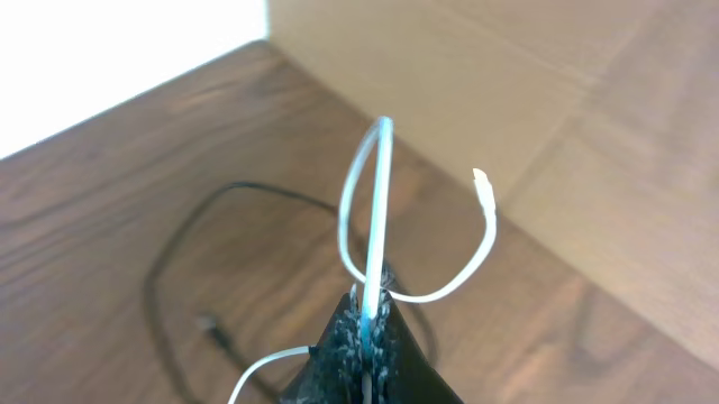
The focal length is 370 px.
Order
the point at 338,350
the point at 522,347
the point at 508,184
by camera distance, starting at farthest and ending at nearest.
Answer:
1. the point at 508,184
2. the point at 522,347
3. the point at 338,350

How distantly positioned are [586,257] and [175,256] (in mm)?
408

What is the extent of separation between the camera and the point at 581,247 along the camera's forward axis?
1.200 ft

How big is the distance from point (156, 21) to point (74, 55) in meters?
0.093

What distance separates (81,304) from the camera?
31.6 cm

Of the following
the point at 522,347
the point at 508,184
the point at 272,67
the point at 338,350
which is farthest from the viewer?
the point at 272,67

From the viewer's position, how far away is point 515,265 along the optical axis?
38.4 cm

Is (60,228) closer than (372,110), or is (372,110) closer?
(60,228)

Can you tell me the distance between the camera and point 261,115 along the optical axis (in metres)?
0.466

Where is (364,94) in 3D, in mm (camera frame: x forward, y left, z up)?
(468, -11, 135)

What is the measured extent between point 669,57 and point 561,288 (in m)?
0.230

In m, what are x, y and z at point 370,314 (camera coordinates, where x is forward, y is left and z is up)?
(0.084, -0.003, -0.026)

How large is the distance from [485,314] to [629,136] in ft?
0.642

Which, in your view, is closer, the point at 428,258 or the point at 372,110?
the point at 428,258

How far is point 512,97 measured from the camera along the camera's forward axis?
1.083ft

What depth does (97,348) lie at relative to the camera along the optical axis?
0.980 feet

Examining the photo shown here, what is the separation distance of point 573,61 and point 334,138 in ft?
0.873

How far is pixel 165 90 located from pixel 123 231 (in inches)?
8.20

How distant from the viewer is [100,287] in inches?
12.83

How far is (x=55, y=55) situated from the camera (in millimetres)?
364

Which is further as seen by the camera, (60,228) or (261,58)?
(261,58)

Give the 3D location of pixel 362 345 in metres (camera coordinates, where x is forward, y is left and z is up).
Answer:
(0.071, -0.001, -0.028)

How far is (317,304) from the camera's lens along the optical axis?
339 millimetres
